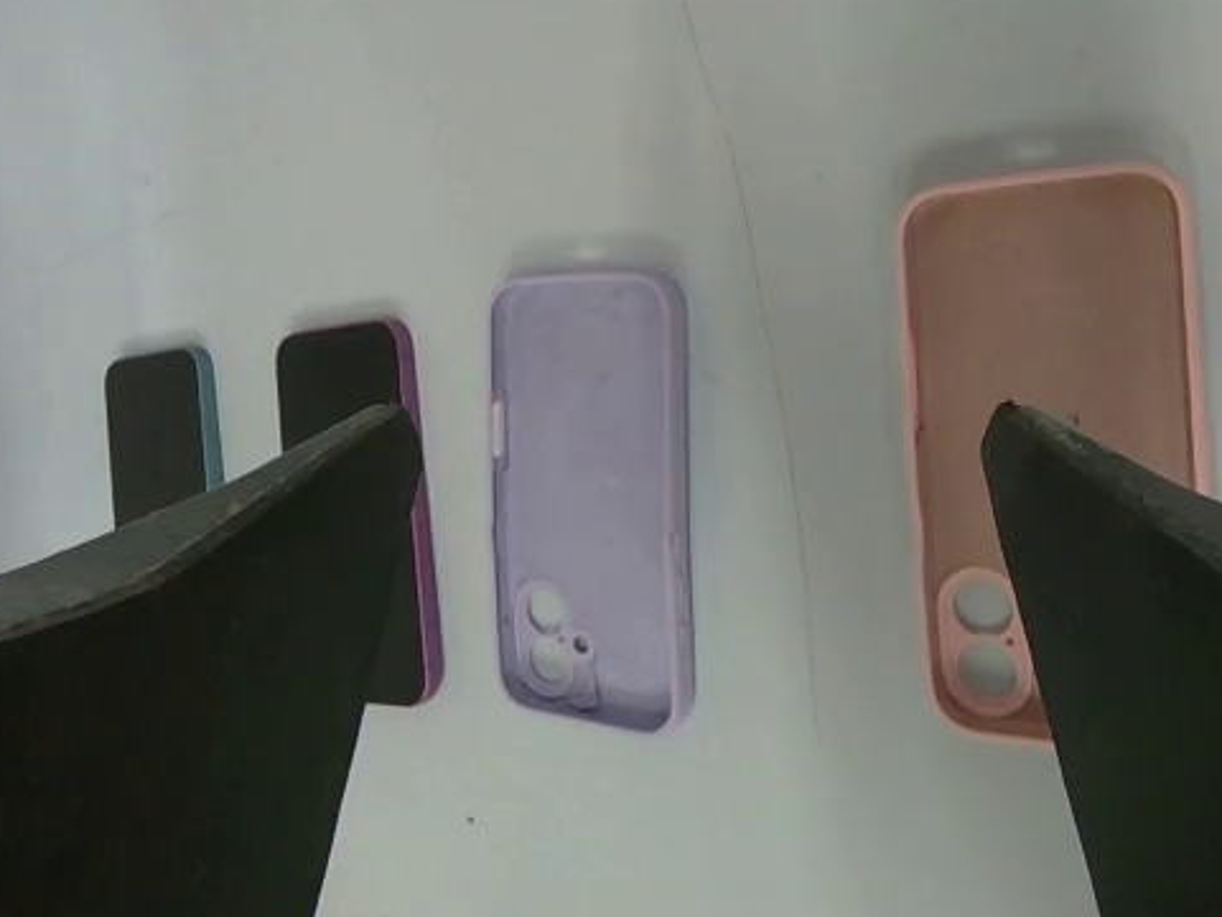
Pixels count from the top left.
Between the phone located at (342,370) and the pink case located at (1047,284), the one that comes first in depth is the pink case.
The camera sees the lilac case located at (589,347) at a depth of 33.9 centimetres.
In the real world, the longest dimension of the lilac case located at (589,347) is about 15.3 centimetres.
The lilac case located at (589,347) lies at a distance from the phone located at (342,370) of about 11.8 centimetres.
